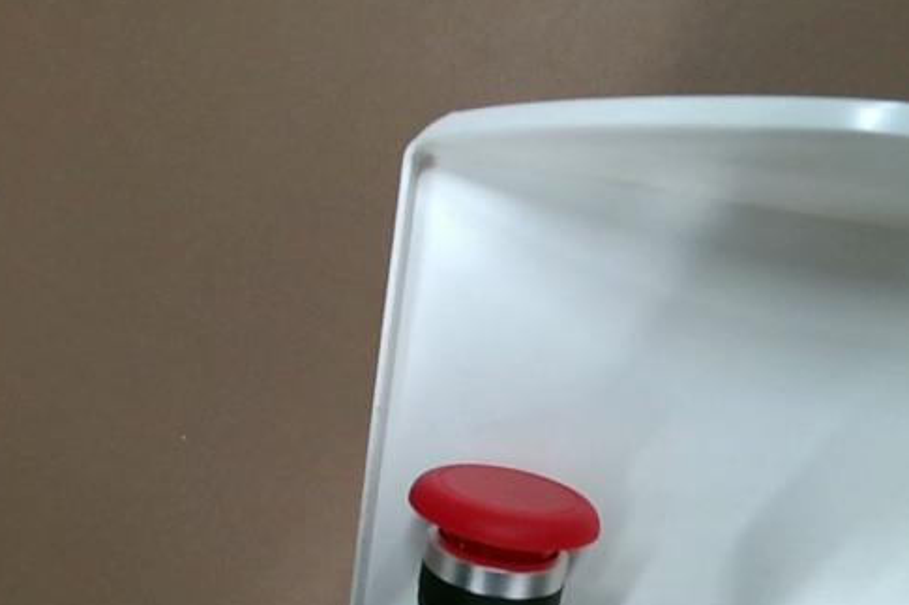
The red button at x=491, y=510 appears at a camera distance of 5.4 in.
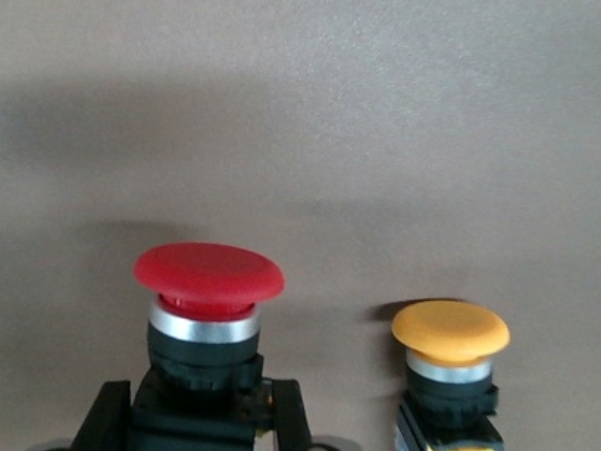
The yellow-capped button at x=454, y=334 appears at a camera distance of 7.6 in.
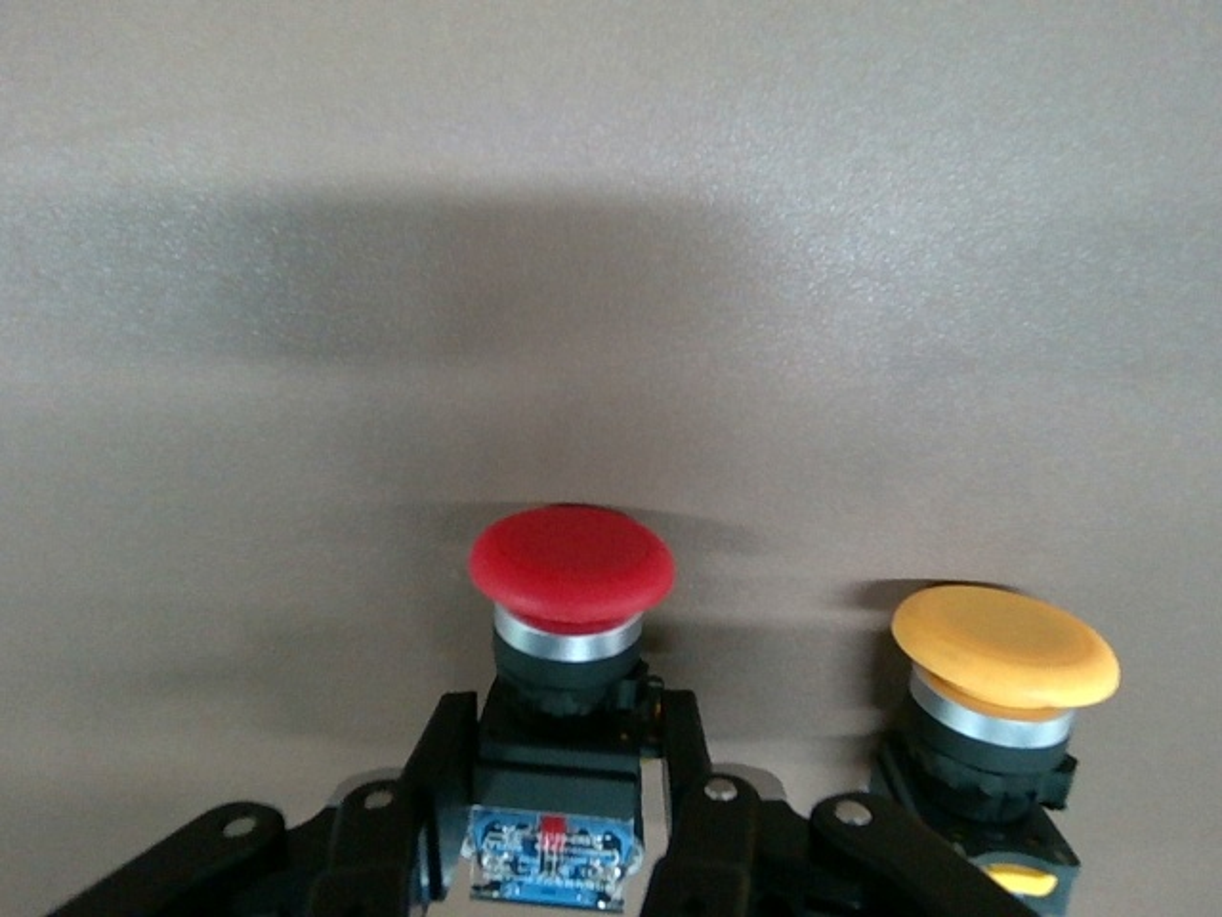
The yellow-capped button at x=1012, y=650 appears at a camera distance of 5.3 in.
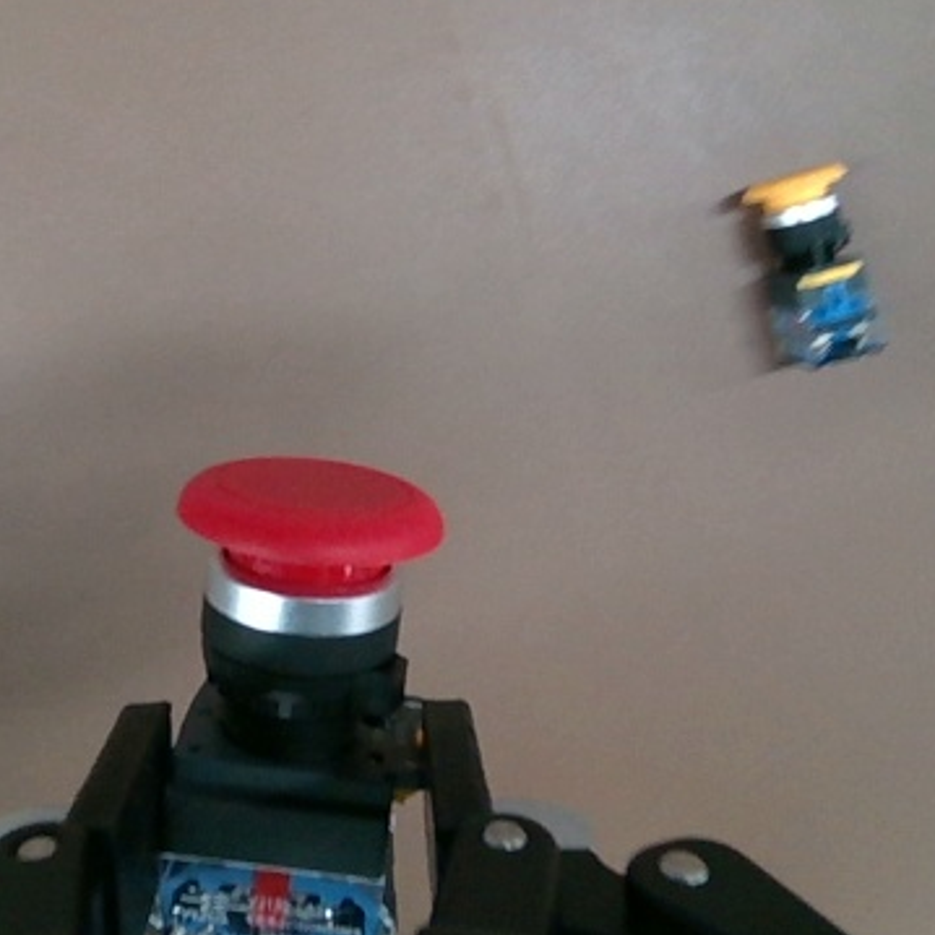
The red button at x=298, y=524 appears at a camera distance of 5.3 in.
